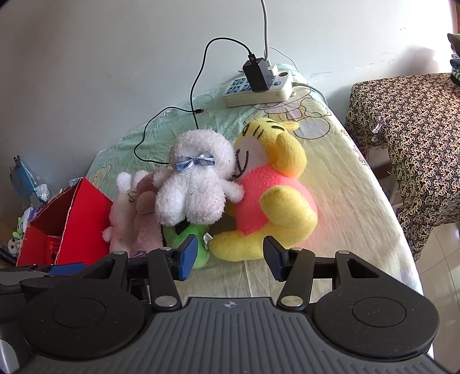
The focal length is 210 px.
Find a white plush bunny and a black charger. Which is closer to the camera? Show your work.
White plush bunny: pixel (194, 191), depth ≈ 20.0 cm
Black charger: pixel (258, 74), depth ≈ 38.4 cm
Depths: 20.0 < 38.4
Closer: white plush bunny
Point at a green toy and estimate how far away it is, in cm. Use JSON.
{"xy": [174, 235], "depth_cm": 23.7}
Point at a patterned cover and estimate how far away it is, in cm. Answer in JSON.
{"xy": [406, 103], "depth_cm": 42.9}
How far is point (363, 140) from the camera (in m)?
0.708
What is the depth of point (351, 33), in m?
0.458
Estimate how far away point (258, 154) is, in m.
0.232
